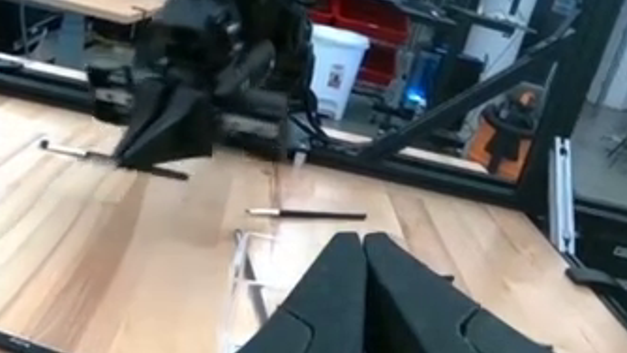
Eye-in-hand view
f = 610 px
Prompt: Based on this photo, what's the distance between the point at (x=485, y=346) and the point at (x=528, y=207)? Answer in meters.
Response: 0.776

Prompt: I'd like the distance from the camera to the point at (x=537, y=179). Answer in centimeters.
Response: 78.8

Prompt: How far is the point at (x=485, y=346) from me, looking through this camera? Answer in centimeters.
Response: 6.7

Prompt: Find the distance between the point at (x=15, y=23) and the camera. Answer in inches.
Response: 78.9

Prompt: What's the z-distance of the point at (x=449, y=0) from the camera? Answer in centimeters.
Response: 385.7

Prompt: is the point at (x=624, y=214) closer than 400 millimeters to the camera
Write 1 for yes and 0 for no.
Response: 0

